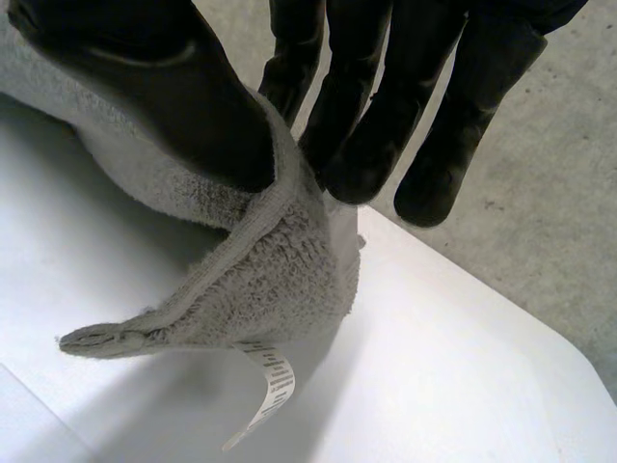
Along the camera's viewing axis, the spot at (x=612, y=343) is 55.5 centimetres out.
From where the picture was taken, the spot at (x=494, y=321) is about 49.4 centimetres away.
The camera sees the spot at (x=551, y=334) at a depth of 55.3 centimetres.
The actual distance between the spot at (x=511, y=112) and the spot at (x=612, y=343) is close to 37.2 centimetres.
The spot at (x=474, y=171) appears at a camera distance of 57.1 centimetres.
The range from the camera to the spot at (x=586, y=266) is 54.4 centimetres.
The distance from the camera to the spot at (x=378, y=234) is 56.5 centimetres.
